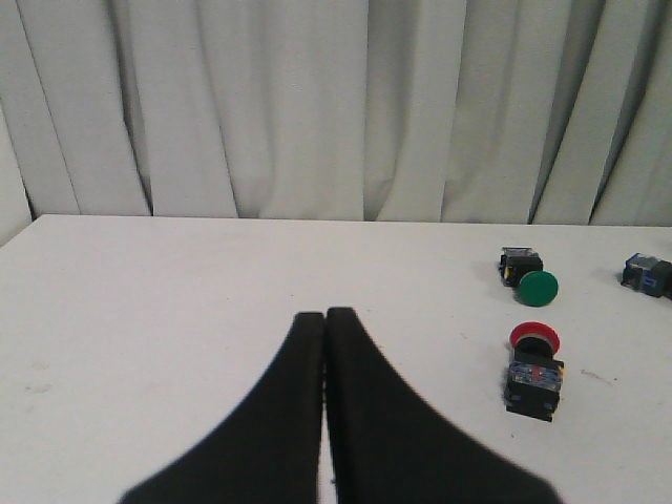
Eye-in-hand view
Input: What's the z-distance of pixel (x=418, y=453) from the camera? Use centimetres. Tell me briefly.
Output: Seen from the camera, pixel (x=418, y=453) lies at a depth of 6.8 cm.
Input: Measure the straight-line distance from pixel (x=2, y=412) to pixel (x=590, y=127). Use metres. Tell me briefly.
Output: Between pixel (x=2, y=412) and pixel (x=590, y=127), the distance is 0.648 m.
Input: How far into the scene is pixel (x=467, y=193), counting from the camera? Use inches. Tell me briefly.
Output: Pixel (x=467, y=193) is at a depth of 26.5 in.
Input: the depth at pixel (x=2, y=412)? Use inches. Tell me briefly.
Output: Relative to the camera, pixel (x=2, y=412) sits at a depth of 15.1 in.
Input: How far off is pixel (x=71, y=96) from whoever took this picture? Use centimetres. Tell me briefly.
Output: Pixel (x=71, y=96) is at a depth of 60.5 cm.
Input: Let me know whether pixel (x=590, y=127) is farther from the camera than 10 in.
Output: Yes.
